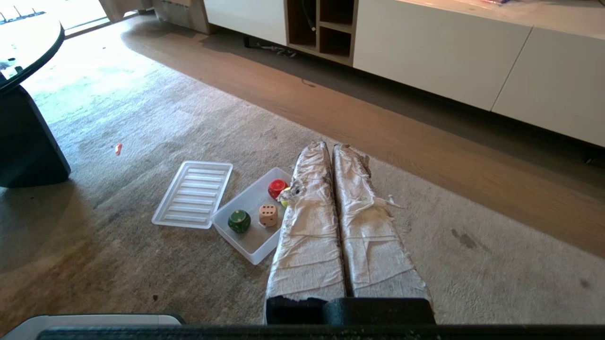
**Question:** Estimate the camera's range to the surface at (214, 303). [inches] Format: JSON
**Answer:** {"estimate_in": 30}

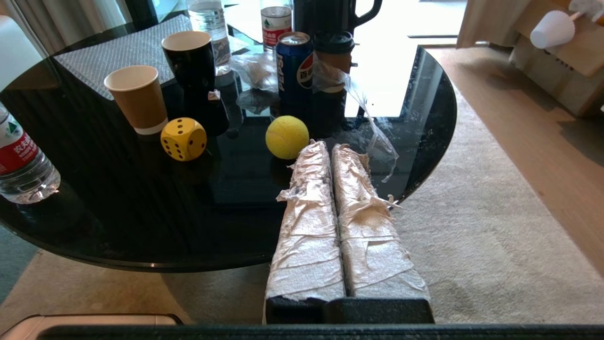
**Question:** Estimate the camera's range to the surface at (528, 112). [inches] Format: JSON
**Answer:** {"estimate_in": 53}

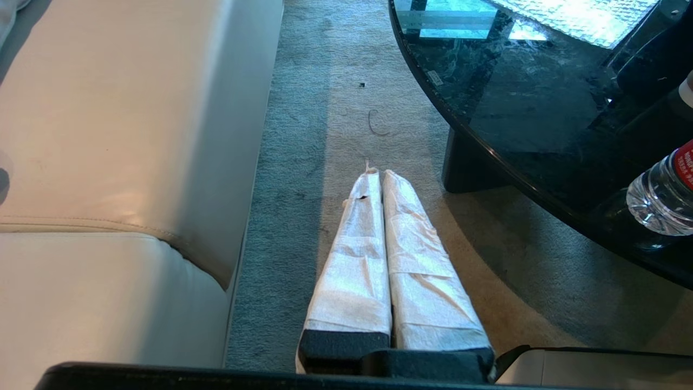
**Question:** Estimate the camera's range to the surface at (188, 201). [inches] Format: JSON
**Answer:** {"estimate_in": 16}

